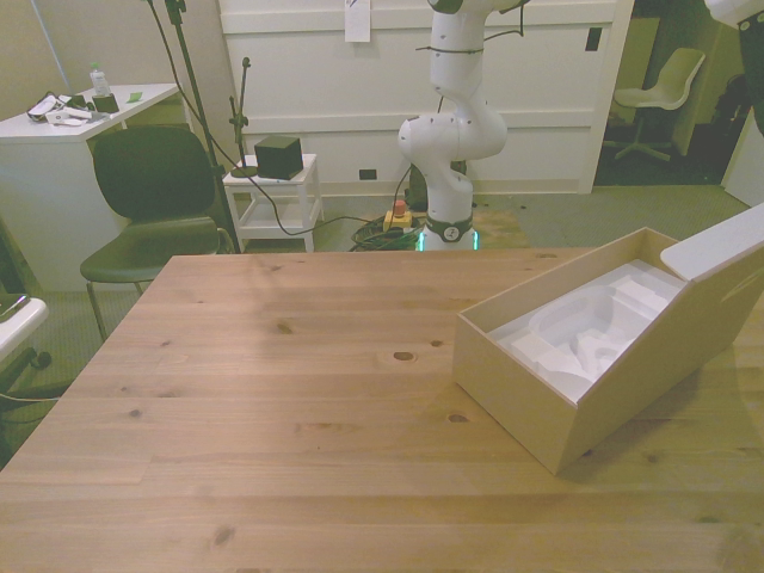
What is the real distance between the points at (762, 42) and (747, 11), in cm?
2.9
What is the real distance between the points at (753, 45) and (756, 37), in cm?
0.6
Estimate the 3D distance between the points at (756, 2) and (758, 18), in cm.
2.1
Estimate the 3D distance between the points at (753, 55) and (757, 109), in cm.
4.5
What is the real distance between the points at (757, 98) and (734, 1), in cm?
8.2
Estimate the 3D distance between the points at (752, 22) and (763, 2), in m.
0.020
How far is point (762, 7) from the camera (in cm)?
38.2
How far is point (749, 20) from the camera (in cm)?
39.7
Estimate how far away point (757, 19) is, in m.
0.391
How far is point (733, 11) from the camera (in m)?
0.385
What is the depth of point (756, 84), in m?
0.403
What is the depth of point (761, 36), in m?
0.393
